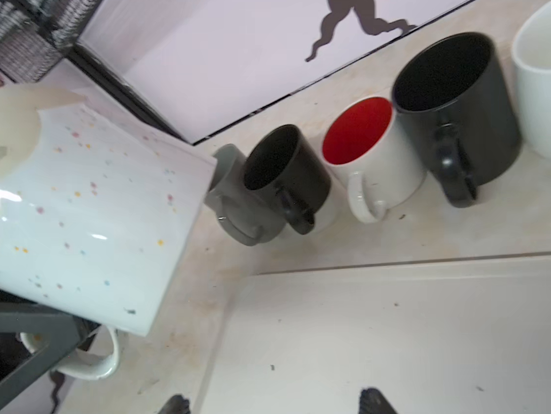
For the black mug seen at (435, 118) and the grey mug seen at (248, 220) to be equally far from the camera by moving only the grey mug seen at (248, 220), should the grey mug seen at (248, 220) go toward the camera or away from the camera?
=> Toward the camera.
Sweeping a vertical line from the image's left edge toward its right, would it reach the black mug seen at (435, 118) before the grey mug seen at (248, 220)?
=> No.
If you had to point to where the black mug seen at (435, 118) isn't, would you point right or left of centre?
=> Left.
